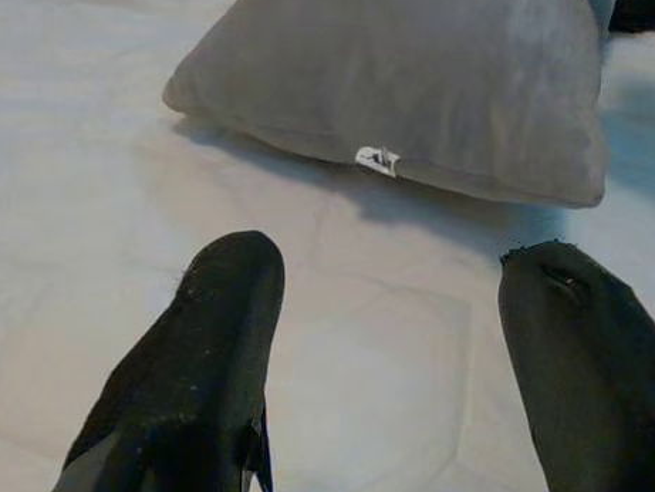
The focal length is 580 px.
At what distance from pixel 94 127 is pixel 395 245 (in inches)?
9.31

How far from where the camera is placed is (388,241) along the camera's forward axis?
0.340 metres

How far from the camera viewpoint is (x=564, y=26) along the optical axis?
0.274 meters

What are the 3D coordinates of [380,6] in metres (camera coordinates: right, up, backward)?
(0.027, 0.120, -0.286)

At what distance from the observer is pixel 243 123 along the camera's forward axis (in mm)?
355

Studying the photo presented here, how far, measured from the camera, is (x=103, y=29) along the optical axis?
503mm

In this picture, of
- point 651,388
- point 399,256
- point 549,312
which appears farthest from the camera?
point 399,256

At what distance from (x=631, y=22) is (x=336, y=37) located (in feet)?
0.963

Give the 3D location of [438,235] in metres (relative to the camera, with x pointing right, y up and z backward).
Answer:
(0.066, 0.006, -0.341)

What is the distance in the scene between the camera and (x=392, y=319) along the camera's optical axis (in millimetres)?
309

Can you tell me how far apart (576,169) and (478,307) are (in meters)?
0.094

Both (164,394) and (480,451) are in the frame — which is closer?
(164,394)

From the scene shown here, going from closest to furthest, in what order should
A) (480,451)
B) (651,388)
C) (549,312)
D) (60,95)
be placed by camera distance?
(651,388)
(549,312)
(480,451)
(60,95)

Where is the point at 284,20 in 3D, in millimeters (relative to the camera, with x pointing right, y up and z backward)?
(-23, 122, -312)

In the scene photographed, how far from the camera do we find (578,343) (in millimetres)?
73

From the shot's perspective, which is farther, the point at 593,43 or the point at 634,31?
the point at 634,31

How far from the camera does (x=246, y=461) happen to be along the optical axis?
77 millimetres

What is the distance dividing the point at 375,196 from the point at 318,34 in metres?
0.107

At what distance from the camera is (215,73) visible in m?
0.348

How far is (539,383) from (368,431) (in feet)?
0.651

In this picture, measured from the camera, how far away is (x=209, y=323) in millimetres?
71

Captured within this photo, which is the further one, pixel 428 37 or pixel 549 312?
pixel 428 37

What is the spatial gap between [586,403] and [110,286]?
0.979 ft
